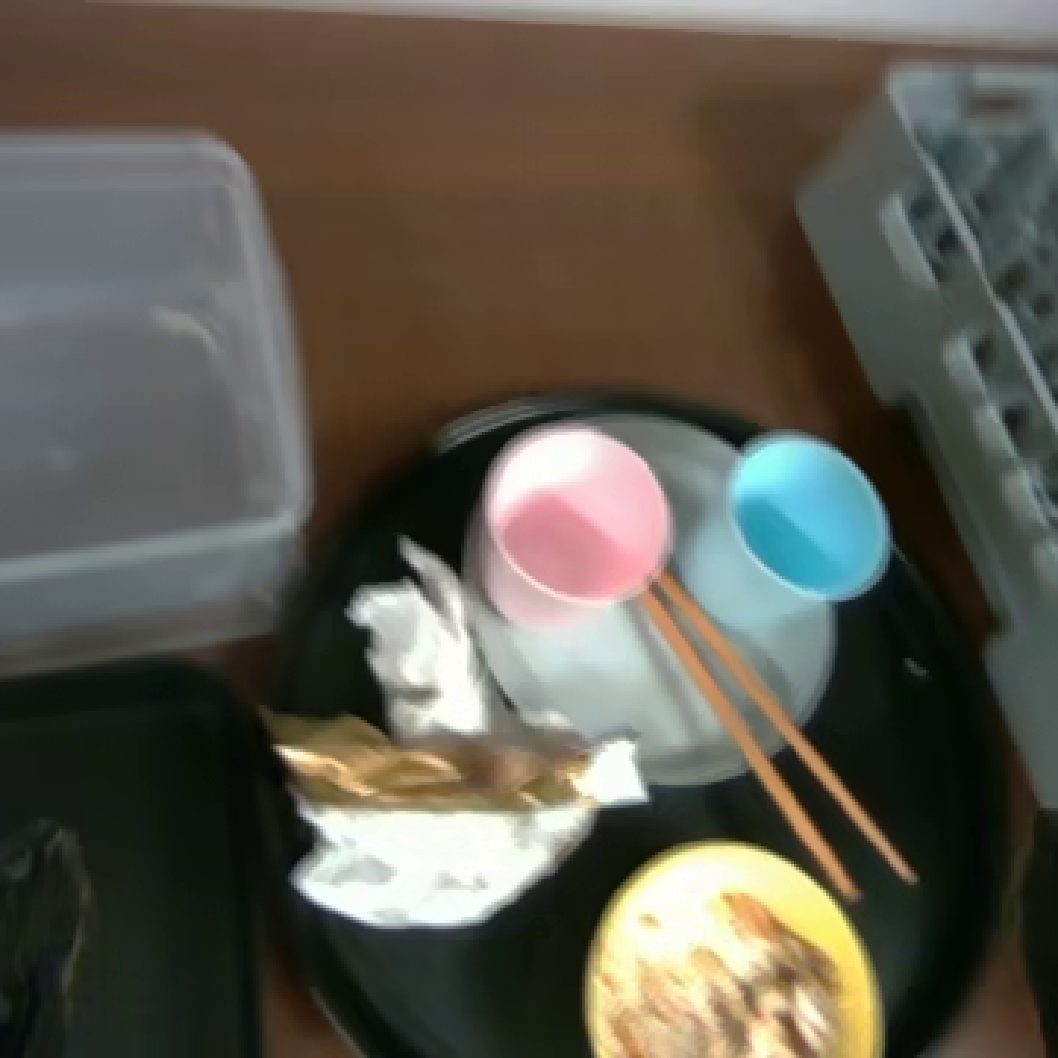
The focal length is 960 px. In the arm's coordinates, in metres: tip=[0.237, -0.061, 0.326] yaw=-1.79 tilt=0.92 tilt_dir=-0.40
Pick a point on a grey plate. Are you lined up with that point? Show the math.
Grey plate: at (592, 671)
Where the gripper would land if lowered vertically: (360, 951)
Error right in the picture ≈ 0.098 m
Error up in the picture ≈ 0.125 m
Picture right, in the arm's axes = (cos(yaw), sin(yaw)) = (cos(-1.79), sin(-1.79)) = (-0.217, -0.976)
Picture up, in the arm's axes = (-sin(yaw), cos(yaw)) = (0.976, -0.217)
Move = error right × picture right + error up × picture up = 0.098 × (-0.217, -0.976) + 0.125 × (0.976, -0.217) = (0.101, -0.123) m
New position = tip + move = (0.237, -0.061) + (0.101, -0.123) = (0.338, -0.184) m
Length of the move = √(0.101² + (-0.123)²) = 0.159 m
Lined up (within 0.02 m)? 0.159 ≥ 0.02, so no
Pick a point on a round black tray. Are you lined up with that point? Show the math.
Round black tray: at (433, 994)
Where the gripper would land if lowered vertically: (360, 951)
Error right in the picture ≈ 0.031 m
Error up in the picture ≈ -0.017 m
Picture right, in the arm's axes = (cos(yaw), sin(yaw)) = (cos(-1.79), sin(-1.79)) = (-0.217, -0.976)
Picture up, in the arm's axes = (-sin(yaw), cos(yaw)) = (0.976, -0.217)
Move = error right × picture right + error up × picture up = 0.031 × (-0.217, -0.976) + (-0.017) × (0.976, -0.217) = (-0.023, -0.027) m
New position = tip + move = (0.237, -0.061) + (-0.023, -0.027) = (0.214, -0.088) m
Length of the move = √((-0.023)² + (-0.027)²) = 0.035 m
Lined up (within 0.02 m)? 0.035 ≥ 0.02, so no
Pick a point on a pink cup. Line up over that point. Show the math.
Pink cup: at (577, 518)
Where the gripper would land if lowered vertically: (360, 951)
Error right in the picture ≈ 0.073 m
Error up in the picture ≈ 0.174 m
Picture right, in the arm's axes = (cos(yaw), sin(yaw)) = (cos(-1.79), sin(-1.79)) = (-0.217, -0.976)
Picture up, in the arm's axes = (-sin(yaw), cos(yaw)) = (0.976, -0.217)
Move = error right × picture right + error up × picture up = 0.073 × (-0.217, -0.976) + 0.174 × (0.976, -0.217) = (0.154, -0.109) m
New position = tip + move = (0.237, -0.061) + (0.154, -0.109) = (0.391, -0.170) m
Length of the move = √(0.154² + (-0.109)²) = 0.189 m
Lined up before moving (within 0.02 m)? 0.189 ≥ 0.02, so no
